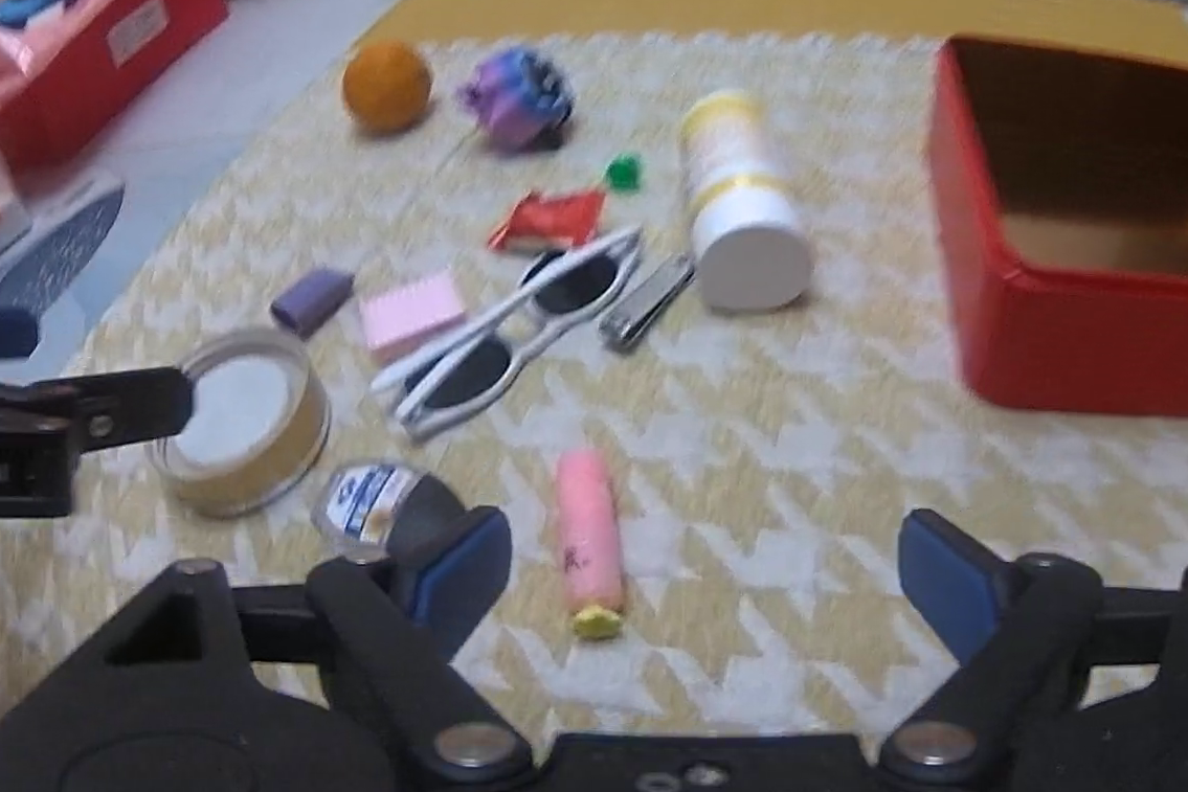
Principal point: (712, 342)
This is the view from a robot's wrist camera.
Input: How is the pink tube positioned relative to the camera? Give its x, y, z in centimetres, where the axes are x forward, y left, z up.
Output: [22.6, 3.4, -5.9]
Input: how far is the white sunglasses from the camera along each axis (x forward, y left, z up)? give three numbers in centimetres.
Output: [30.9, 7.7, 0.3]
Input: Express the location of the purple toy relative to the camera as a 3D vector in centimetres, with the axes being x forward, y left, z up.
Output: [37.6, 9.7, 12.1]
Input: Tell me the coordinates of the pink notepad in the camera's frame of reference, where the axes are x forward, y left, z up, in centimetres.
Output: [31.2, 12.4, 1.0]
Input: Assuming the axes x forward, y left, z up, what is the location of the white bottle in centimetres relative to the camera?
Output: [28.8, -1.3, 4.9]
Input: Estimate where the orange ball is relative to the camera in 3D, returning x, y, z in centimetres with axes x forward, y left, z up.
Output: [40.7, 18.4, 14.6]
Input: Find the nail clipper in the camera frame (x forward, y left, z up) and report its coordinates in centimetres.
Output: [31.4, 2.4, 1.7]
